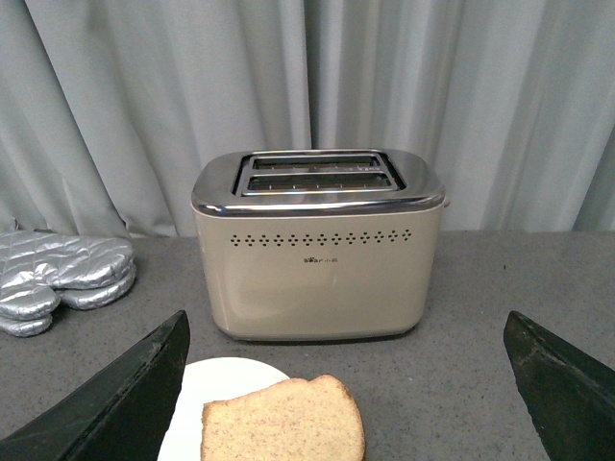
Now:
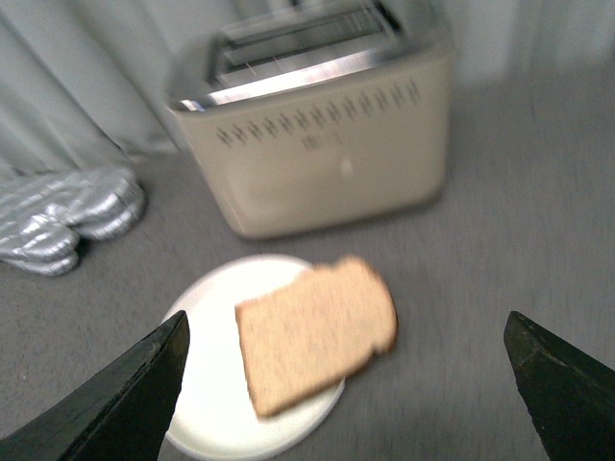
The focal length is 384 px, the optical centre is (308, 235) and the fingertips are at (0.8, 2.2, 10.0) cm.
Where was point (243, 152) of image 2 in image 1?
[247, 256]
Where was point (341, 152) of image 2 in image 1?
[334, 274]
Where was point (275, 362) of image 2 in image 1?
out of view
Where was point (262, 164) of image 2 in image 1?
[262, 270]
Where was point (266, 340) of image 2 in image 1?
[229, 446]
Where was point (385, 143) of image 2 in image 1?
[374, 274]
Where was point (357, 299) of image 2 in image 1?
[328, 419]
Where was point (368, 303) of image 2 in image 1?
[339, 425]
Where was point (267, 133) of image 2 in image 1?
[273, 244]
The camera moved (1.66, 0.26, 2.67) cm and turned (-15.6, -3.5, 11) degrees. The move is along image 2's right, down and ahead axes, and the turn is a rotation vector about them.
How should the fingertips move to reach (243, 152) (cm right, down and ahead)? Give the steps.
Match in image 1: (247, 256)
Lens distortion: small
With the camera's turn undone = (247, 256) rotated by (15.6, 3.5, -11) degrees = (265, 160)
Parallax in x = 265 - 243 = 22 px
Pixels from centre = 265 - 308 = -43 px
Depth = (focal length * move right - pixels from centre * move ahead) / parallax = (384 * 1.66 - (-43) * 2.67) / 22 = (637.44 - (-114.81)) / 22 = 752.25 / 22 = 34.2 cm
Right of the camera = (x - centre x) * depth / focal length = (243 - 308) * 34.2 / 384 = -5.8 cm
Down from the camera = (y - centre y) * depth / focal length = (152 - 235) * 34.2 / 384 = -7.4 cm
From the fingertips = (right, down, depth) - fingertips = (-5.8, -7.4, 34.2) - (0.8, 2.2, 10.0) = (-6.6, -9.6, 24.2) cm
If I closed now, would that point be between the fingertips? no
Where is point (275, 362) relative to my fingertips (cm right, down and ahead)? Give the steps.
Match in image 1: out of view, so can't triangulate
Depth ~ 31.1 cm
Right of the camera = (x - centre x) * depth / focal length = (275 - 308) * 31.1 / 384 = -2.7 cm
Down from the camera = (y - centre y) * depth / focal length = (362 - 235) * 31.1 / 384 = 10.3 cm
From the fingertips = (right, down, depth) - fingertips = (-2.7, 10.3, 31.1) - (0.8, 2.2, 10.0) = (-3.5, 8.1, 21.1) cm
If I closed now, would that point be between the fingertips? no
